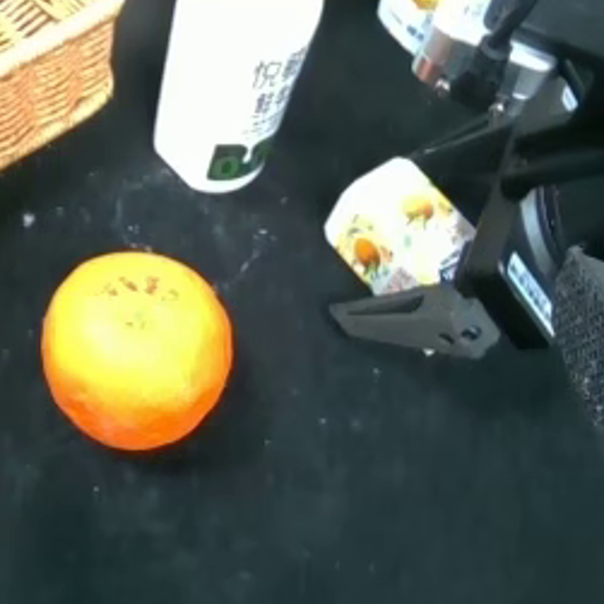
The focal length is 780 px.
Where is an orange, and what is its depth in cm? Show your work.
Location: (135, 328)
Edge pixels: (137, 253), (137, 448)
Span in pixels = 448 - 253 = 195 px
Actual span ~ 7.2 cm
Distance from the camera = focal length * actual span / span in pixels = 780 * 7.2 / 195 = 28.8 cm
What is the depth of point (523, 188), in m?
0.292
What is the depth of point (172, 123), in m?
0.364
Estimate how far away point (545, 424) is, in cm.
35.7
